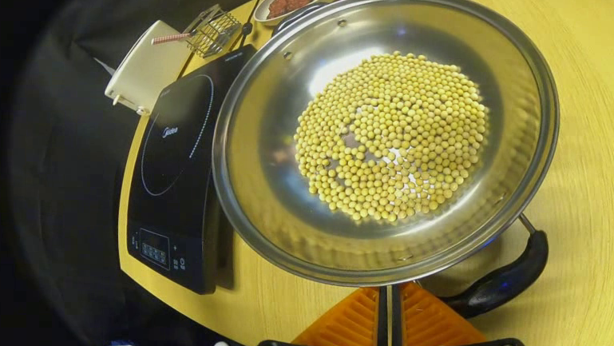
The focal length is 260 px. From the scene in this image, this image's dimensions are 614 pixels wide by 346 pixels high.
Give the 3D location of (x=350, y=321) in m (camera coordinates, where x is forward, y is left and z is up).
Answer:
(0.094, -0.014, -0.073)

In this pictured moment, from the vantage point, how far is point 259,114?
236 mm

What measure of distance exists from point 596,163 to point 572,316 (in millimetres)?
155

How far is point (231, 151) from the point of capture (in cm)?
21.7

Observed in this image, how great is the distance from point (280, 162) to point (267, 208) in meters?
0.052

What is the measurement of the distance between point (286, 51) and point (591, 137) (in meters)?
0.306

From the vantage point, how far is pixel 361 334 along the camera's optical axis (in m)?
0.083

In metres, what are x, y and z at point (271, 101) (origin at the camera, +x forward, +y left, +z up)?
(0.240, 0.038, 0.076)

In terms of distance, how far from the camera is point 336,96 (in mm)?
226

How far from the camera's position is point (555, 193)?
12.9cm

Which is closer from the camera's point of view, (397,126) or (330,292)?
(397,126)

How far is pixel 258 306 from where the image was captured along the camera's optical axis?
0.834ft

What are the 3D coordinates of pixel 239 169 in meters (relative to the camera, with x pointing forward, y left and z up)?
(0.212, 0.058, 0.004)

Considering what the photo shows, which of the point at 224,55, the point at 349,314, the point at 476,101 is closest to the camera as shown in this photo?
the point at 349,314

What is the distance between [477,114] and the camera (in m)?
0.156

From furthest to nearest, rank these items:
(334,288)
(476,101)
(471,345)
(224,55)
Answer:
(224,55) → (334,288) → (476,101) → (471,345)

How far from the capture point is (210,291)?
244mm

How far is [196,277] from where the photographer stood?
250mm

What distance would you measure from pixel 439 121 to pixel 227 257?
11.25 inches

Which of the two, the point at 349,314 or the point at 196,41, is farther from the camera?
the point at 196,41

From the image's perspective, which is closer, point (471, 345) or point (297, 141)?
point (471, 345)

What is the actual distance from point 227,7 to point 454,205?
0.835m

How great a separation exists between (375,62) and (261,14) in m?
0.370
